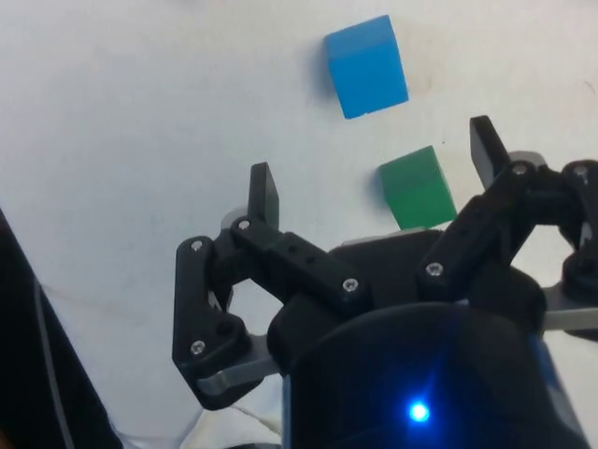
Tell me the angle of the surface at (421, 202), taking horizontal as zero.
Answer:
22 degrees
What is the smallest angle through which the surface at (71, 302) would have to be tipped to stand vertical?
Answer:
90 degrees
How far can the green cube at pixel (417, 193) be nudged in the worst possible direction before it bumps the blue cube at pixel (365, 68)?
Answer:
79 mm
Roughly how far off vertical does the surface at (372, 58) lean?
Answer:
86 degrees
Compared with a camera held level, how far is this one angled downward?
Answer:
52 degrees
